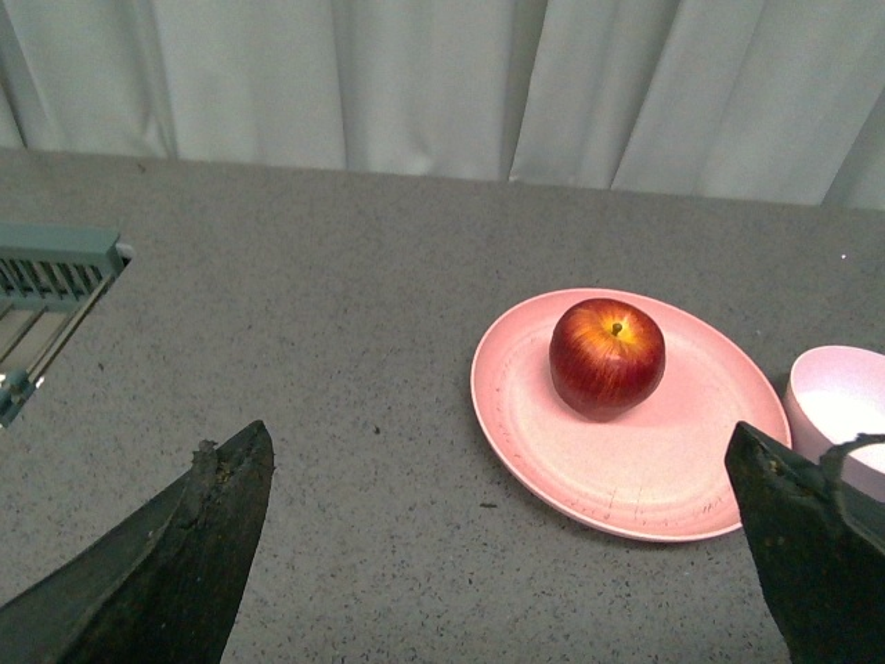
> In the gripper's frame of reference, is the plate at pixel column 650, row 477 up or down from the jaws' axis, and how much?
down by 20.2 cm
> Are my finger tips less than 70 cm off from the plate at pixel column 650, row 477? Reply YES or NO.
YES
